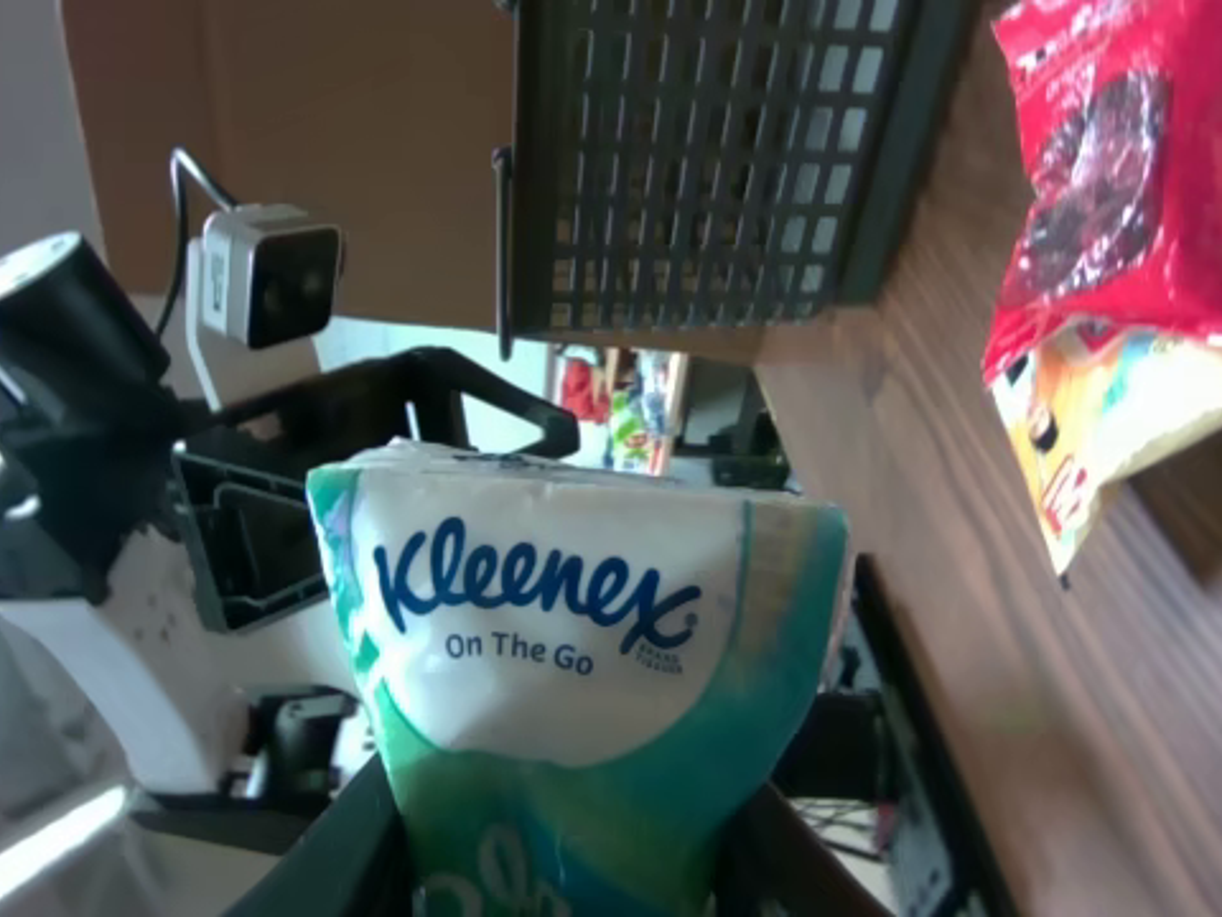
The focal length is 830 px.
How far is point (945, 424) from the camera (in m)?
0.492
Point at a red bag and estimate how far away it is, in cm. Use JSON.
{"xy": [1141, 75], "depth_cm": 26.2}
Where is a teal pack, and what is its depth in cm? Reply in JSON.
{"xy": [586, 610], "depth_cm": 7.3}
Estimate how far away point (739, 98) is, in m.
0.521
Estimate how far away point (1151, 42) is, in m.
0.262
